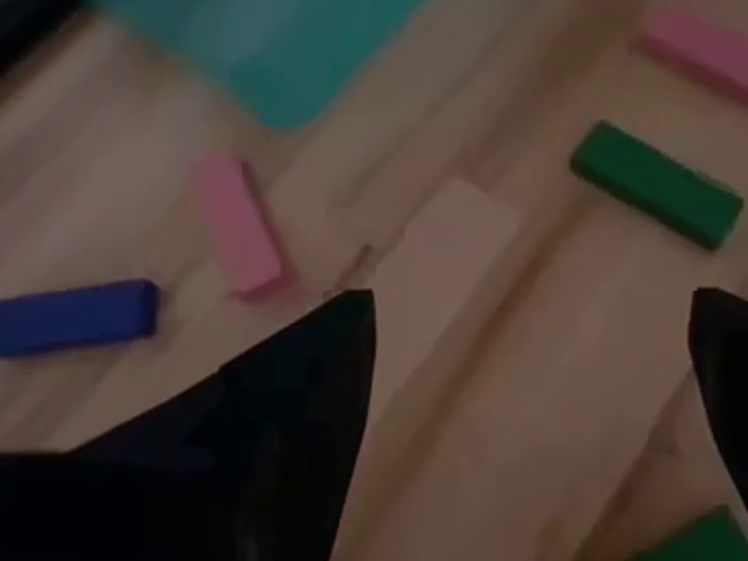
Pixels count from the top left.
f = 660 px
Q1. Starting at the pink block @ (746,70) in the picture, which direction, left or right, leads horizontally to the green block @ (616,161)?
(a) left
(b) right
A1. (a) left

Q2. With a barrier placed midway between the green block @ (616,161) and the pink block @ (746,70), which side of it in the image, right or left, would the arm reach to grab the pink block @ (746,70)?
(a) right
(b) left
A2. (a) right

